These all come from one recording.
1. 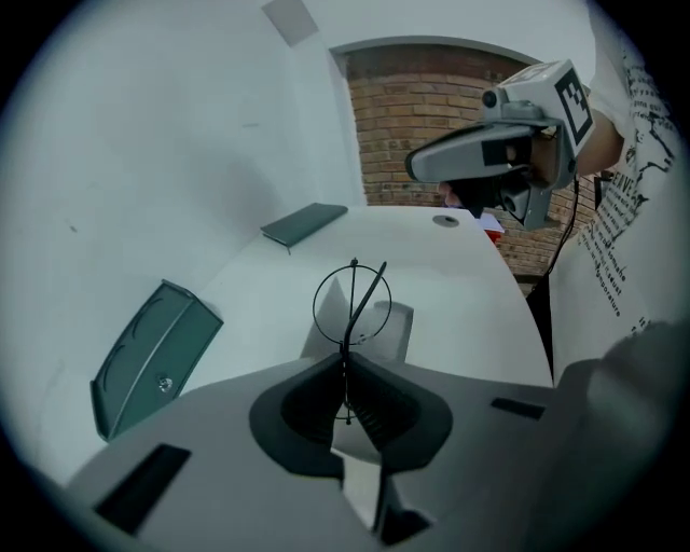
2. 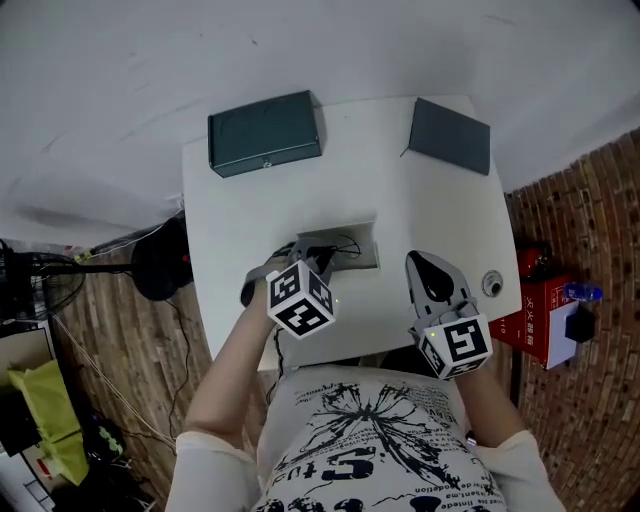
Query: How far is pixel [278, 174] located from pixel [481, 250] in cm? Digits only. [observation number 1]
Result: 61.7
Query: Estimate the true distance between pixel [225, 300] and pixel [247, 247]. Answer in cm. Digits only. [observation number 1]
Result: 18.7
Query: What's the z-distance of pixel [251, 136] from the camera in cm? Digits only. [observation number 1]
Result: 34.6
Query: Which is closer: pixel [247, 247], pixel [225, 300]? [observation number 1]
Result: pixel [225, 300]
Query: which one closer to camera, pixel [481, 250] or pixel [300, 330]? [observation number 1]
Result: pixel [300, 330]
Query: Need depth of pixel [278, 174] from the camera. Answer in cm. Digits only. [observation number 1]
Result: 49.1
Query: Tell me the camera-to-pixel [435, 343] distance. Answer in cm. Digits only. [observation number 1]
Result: 15.5
